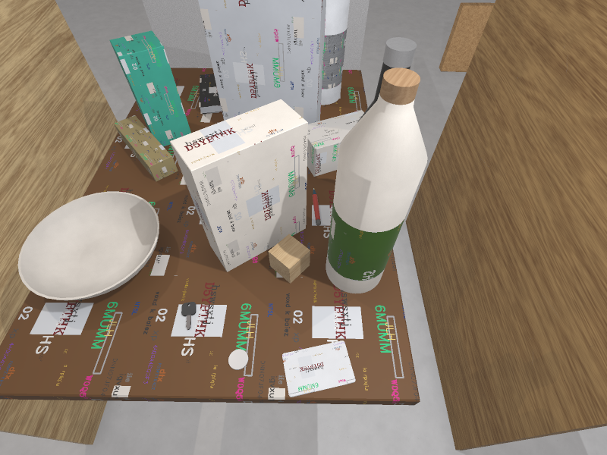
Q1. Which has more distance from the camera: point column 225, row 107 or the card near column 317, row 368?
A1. point column 225, row 107

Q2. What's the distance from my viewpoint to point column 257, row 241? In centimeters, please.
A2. 50.7

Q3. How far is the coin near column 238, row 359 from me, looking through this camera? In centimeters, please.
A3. 43.5

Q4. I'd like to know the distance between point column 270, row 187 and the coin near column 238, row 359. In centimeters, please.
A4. 23.0

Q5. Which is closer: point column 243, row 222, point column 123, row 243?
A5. point column 243, row 222

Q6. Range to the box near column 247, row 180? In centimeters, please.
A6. 40.4

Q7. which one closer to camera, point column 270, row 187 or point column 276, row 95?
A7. point column 270, row 187

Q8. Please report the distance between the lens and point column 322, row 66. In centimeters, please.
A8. 60.8

